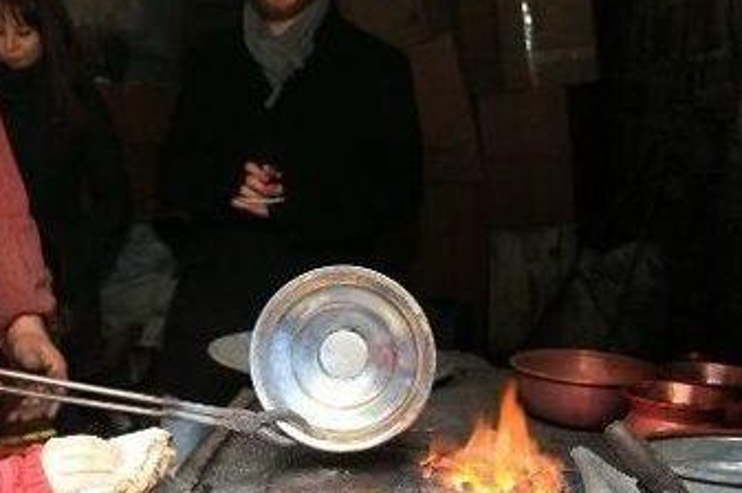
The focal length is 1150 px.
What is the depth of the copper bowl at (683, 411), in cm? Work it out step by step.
Opposite edges: (625, 415), (729, 406)
Real size: about 26.2 cm
Size in the image = sqrt((729 - 625)^2 + (415 - 406)^2) = 104 px
Depth = focal length * real size / size in the image = 1150 * 26.2 / 104 = 289.7 cm
